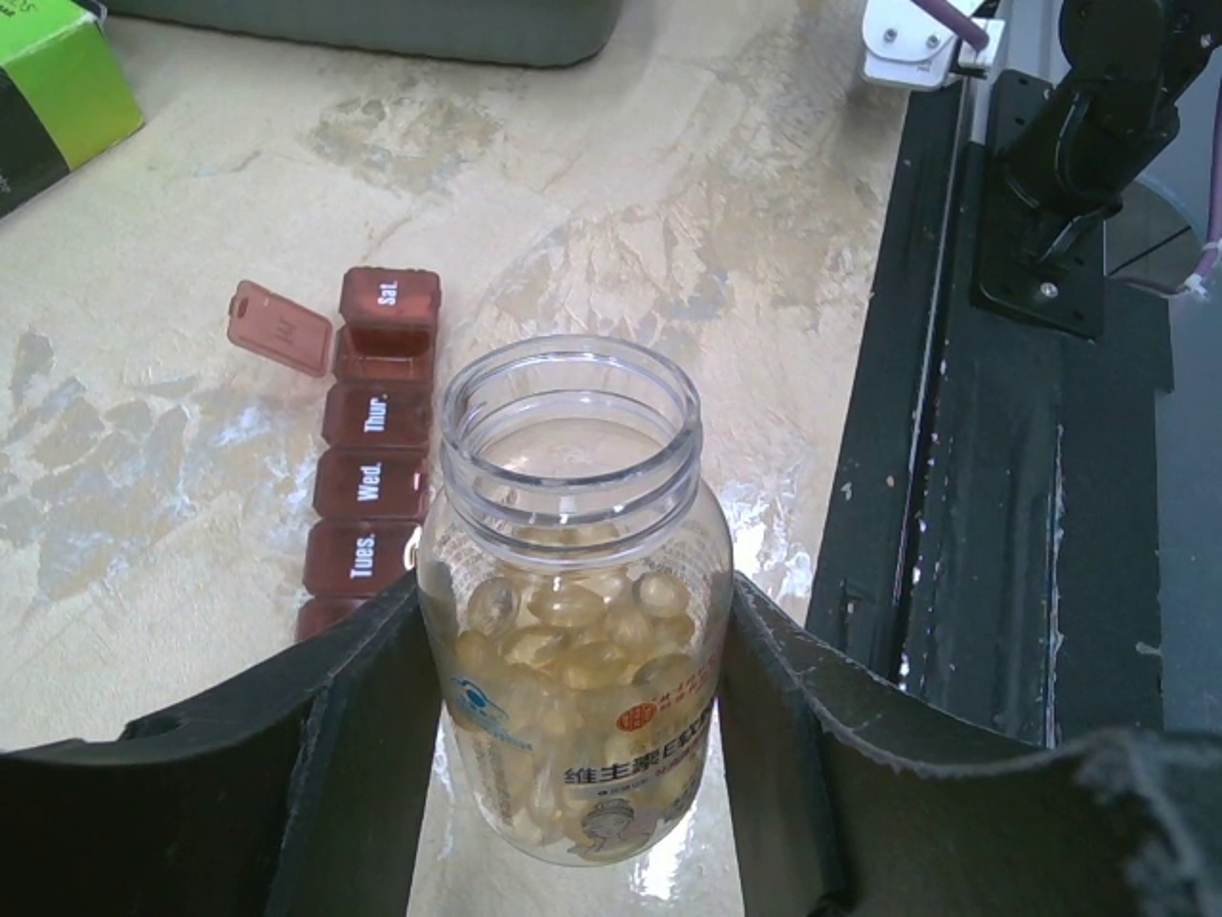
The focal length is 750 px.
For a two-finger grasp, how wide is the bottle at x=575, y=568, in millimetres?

47 millimetres

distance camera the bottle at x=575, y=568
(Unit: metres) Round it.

0.10 metres

